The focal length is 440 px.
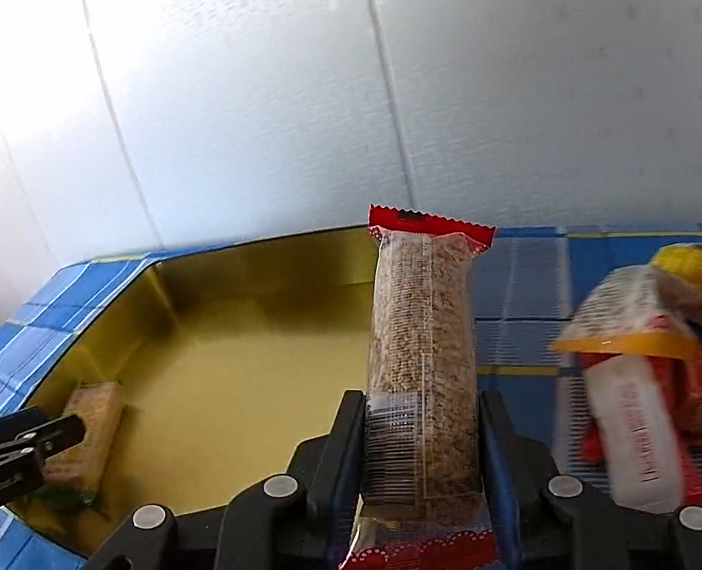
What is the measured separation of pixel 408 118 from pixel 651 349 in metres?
0.304

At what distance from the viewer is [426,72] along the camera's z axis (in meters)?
0.363

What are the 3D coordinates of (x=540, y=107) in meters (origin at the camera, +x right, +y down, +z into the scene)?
(0.163, -0.160, 0.343)

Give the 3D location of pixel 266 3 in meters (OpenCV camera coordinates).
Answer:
(-0.095, -0.276, 0.370)

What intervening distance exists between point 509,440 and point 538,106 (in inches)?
13.51

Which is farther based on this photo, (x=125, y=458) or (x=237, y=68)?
(x=237, y=68)

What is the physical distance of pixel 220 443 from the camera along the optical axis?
25.5 centimetres

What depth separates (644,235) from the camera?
1.013ft

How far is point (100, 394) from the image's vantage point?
0.281 meters

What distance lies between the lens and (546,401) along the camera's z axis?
215mm

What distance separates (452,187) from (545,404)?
261 mm

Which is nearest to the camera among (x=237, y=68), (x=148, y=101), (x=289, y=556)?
(x=289, y=556)

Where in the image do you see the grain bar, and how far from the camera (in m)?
[424, 358], 0.111 m

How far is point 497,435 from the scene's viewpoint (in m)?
0.093

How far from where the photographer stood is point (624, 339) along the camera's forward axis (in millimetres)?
185

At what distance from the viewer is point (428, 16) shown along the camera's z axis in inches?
13.07

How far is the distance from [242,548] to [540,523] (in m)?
0.053

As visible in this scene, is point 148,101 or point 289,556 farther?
point 148,101
